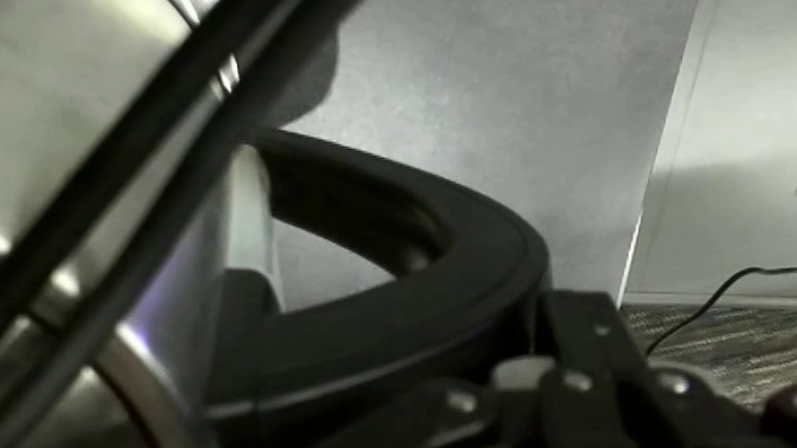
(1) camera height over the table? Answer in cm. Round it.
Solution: The camera is 35 centimeters above the table.
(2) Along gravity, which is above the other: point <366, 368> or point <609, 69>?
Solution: The one that's higher is point <366, 368>.
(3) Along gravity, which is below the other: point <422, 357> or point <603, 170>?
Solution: Of point <422, 357> and point <603, 170>, point <603, 170> is lower.
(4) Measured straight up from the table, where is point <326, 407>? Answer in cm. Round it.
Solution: Point <326, 407> is 23 centimeters above the table.
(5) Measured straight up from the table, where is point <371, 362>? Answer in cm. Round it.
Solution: Point <371, 362> is 22 centimeters above the table.
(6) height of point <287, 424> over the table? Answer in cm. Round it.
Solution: Measured up from the table, point <287, 424> is at 24 centimeters.
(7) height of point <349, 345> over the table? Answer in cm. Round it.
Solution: Measured up from the table, point <349, 345> is at 22 centimeters.
